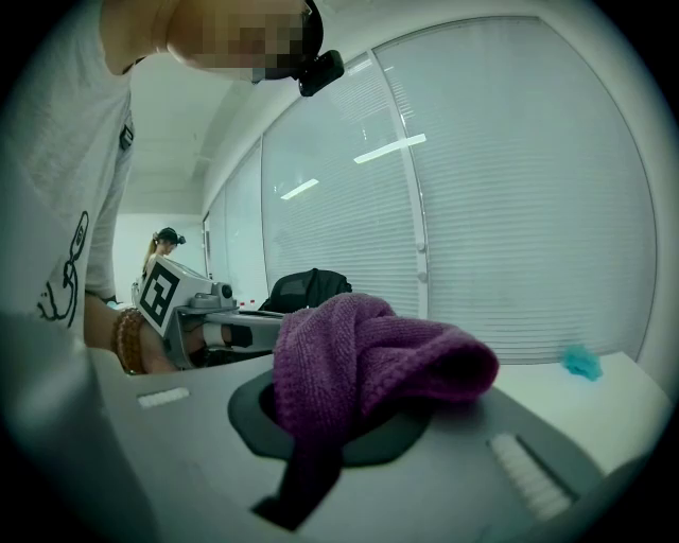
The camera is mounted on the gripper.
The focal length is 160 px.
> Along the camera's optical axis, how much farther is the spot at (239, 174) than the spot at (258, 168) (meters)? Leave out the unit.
0.29
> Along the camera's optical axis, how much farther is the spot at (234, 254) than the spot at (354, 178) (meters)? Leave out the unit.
0.97
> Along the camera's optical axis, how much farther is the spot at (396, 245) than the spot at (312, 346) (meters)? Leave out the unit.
0.56
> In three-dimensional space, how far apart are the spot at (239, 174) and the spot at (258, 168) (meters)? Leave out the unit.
0.53
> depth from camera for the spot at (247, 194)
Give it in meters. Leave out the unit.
1.37
